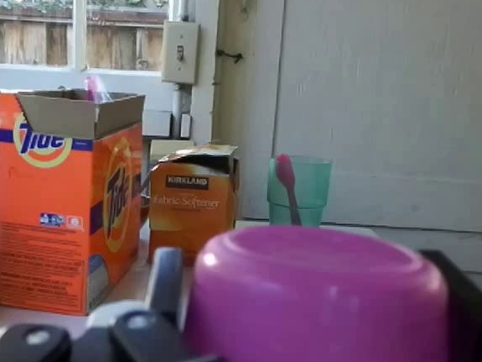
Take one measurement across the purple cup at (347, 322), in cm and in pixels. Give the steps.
True span ≈ 5.4 cm
Edge pixels: (190, 317), (448, 326)
Span in the image = √((448 - 190)² + (326 - 317)²) = 258 px
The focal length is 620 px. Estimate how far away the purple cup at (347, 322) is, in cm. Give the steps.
Depth = focal length · true span / span in the image = 620 · 5.4 / 258 = 13.0 cm
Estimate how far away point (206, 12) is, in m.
1.17
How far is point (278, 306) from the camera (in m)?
0.12
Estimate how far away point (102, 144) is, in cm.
61.6
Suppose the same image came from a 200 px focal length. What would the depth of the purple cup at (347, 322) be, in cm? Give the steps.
Depth = focal length · true span / span in the image = 200 · 5.4 / 258 = 4.2 cm
